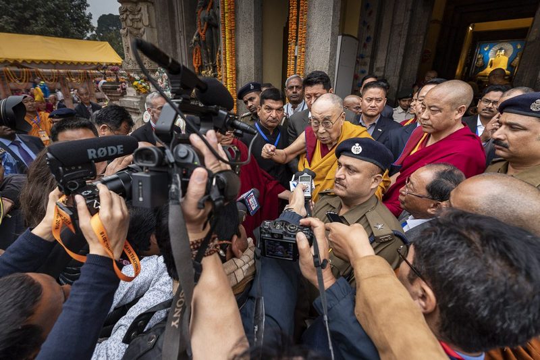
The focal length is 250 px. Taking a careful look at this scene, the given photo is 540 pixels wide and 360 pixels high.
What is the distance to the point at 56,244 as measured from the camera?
49.6 inches

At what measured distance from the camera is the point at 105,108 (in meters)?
3.08

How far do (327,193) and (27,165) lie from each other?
356cm

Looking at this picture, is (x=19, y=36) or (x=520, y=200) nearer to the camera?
(x=520, y=200)

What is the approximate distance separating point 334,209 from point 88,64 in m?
20.7

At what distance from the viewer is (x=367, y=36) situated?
645 centimetres

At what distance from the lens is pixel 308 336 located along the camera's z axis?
103cm

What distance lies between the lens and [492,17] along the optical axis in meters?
7.55

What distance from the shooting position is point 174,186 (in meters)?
0.71

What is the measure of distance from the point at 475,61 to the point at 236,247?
37.9 feet

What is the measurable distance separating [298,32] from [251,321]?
4.83 m

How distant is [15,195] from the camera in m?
1.77

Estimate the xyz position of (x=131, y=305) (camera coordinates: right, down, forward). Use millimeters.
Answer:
(-693, 627, 1247)

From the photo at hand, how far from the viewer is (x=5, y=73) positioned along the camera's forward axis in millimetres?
11047

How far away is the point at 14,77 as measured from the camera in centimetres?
1147

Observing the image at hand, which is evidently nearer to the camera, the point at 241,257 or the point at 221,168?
the point at 221,168

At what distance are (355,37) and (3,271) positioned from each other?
7102mm

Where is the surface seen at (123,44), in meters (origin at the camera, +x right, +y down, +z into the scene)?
(-4.25, -3.94, 7.25)

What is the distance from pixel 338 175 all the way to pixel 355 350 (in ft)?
3.53

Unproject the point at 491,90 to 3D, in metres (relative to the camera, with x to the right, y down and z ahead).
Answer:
(2.85, -1.15, 3.21)

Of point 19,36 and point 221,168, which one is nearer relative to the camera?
point 221,168

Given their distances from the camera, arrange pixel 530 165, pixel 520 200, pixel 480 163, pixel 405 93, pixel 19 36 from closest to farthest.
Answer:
1. pixel 520 200
2. pixel 530 165
3. pixel 480 163
4. pixel 405 93
5. pixel 19 36

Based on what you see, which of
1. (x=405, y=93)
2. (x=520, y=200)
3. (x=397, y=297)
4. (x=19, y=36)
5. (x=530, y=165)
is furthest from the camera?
(x=19, y=36)
